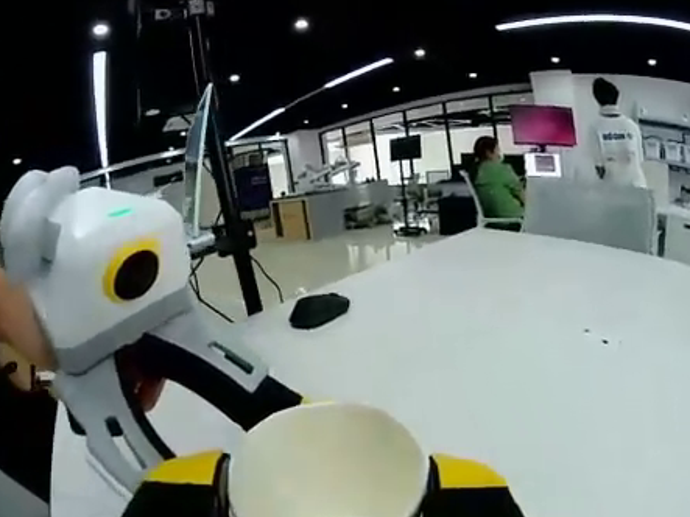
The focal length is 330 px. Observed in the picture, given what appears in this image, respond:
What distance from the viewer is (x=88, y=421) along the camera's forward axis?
0.094m

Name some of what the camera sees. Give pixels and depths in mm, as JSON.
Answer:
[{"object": "table", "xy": [572, 352], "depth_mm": 322}, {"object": "black mouse", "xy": [320, 310], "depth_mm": 498}]

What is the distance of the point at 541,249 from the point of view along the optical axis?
74.9 cm

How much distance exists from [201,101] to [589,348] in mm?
683

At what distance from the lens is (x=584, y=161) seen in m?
3.285

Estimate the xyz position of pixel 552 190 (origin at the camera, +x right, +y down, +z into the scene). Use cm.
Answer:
(66.2, -23.5, 88.6)

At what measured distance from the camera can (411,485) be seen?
8.4 centimetres

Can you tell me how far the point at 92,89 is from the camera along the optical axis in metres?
2.318

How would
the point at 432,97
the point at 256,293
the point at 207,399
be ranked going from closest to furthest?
the point at 207,399
the point at 256,293
the point at 432,97

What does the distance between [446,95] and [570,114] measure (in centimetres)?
328.7

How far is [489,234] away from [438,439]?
85.1cm

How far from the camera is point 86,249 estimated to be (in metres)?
0.091

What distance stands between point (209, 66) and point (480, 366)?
70.3 cm

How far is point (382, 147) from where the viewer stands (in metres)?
5.398

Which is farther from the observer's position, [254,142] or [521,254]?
[254,142]

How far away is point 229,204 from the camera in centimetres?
62.6

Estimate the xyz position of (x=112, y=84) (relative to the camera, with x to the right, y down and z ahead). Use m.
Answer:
(-2.633, -2.170, 2.739)

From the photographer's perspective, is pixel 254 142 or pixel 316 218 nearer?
pixel 316 218
